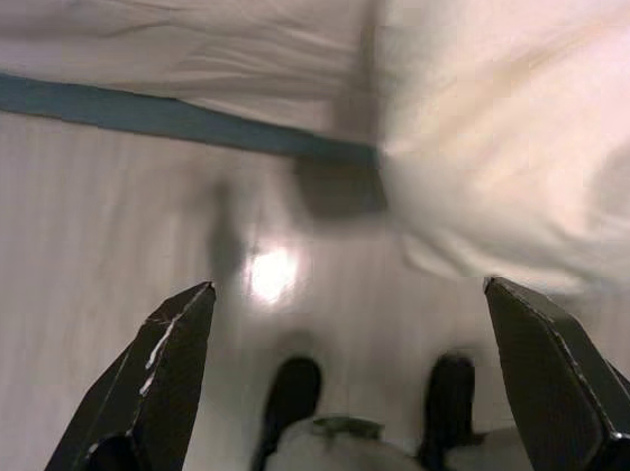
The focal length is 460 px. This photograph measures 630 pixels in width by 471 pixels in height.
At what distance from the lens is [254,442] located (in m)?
0.636

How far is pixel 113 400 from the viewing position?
0.073m

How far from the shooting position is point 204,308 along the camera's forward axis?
4.21 inches

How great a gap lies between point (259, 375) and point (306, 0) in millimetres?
508

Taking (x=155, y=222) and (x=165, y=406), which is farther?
(x=155, y=222)

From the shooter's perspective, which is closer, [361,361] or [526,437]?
[526,437]

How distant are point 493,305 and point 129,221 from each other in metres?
0.629

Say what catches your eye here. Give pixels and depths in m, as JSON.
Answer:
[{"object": "floor", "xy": [100, 234], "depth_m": 0.653}]

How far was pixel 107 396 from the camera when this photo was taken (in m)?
0.074

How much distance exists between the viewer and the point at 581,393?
0.075 meters

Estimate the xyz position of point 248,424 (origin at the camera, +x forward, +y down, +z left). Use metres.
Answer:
(0.637, 0.260, 0.092)

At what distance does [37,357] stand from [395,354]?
50.5 centimetres

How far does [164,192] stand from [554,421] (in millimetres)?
641

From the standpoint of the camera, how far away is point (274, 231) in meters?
0.665

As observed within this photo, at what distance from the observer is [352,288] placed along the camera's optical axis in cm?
67.4

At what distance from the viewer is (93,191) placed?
655mm

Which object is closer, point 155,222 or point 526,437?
point 526,437

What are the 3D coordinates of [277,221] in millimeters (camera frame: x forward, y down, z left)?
(663, -21, 55)
